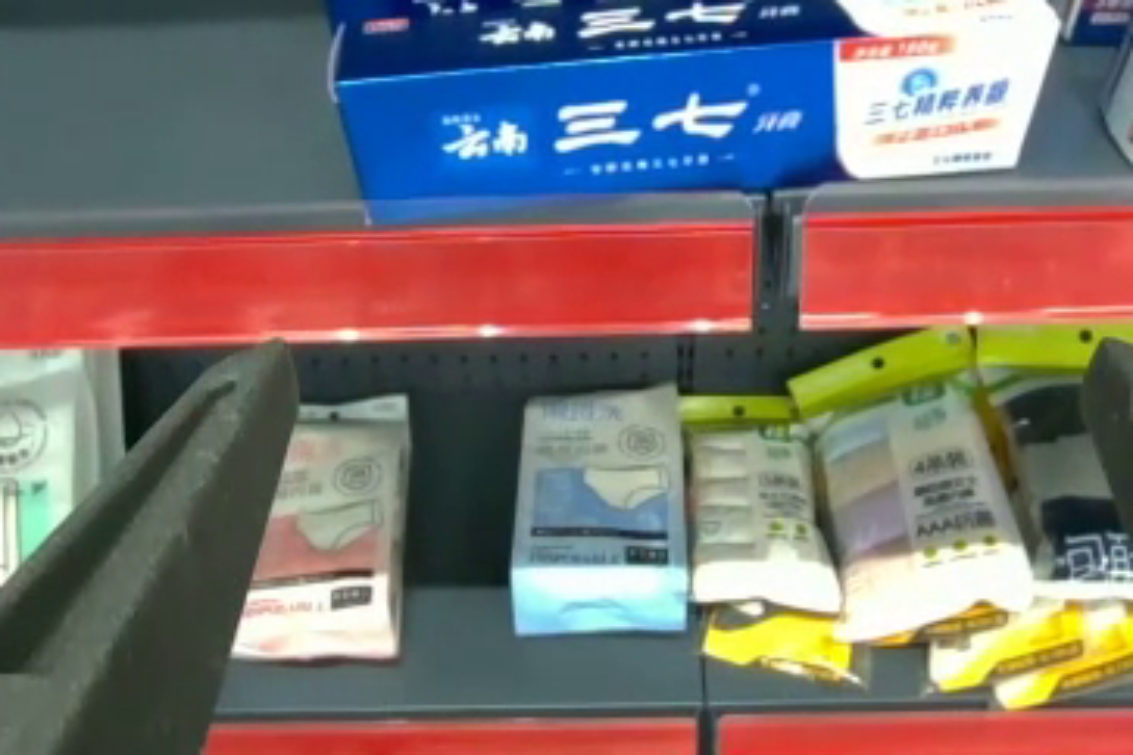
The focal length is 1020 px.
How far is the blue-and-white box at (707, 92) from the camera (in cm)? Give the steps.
Actual size ≈ 21.0 cm
Edge pixels: (344, 123), (1044, 65)
Size in pixels = √((1044 - 344)² + (123 - 65)²) = 702 px
Distance from the camera = focal length × actual size / size in pixels = 1020 × 21.0 / 702 = 30.5 cm
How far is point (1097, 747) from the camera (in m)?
0.648
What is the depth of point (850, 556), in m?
0.663
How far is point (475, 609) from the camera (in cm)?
69.5
